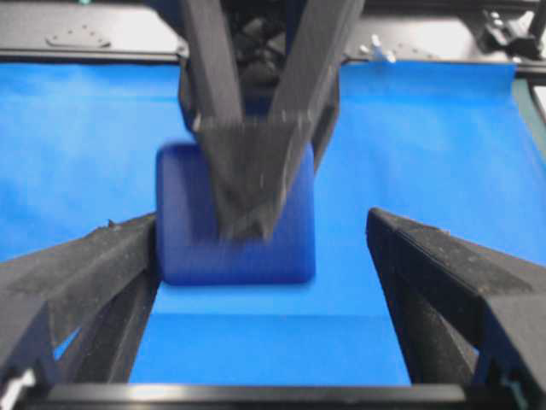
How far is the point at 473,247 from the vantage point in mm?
120

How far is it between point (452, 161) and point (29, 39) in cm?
51.8

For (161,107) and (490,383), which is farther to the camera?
(161,107)

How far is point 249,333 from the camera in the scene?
1.360 feet

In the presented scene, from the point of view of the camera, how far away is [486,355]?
90 mm

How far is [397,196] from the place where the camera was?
512 millimetres

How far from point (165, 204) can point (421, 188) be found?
1.401 feet

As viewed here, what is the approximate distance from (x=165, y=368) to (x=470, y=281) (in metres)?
0.333

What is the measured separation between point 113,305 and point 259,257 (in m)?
0.041

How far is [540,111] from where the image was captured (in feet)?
1.972

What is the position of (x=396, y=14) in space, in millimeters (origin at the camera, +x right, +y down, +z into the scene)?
(179, -252, 731)

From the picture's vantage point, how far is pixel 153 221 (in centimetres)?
14.7

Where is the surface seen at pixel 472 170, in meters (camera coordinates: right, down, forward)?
(0.206, -0.031, 0.537)

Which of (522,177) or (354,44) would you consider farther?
(354,44)

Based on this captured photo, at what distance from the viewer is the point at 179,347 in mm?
406

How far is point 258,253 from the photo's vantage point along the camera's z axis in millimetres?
128

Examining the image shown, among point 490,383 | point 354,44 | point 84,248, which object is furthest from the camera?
point 354,44

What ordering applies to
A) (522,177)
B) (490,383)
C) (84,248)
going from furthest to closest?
(522,177), (84,248), (490,383)

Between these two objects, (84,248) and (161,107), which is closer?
(84,248)

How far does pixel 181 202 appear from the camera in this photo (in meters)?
0.130

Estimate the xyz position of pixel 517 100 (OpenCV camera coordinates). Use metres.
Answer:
(0.287, -0.114, 0.612)

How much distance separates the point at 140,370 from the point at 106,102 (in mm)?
309

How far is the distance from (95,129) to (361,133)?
10.79 inches
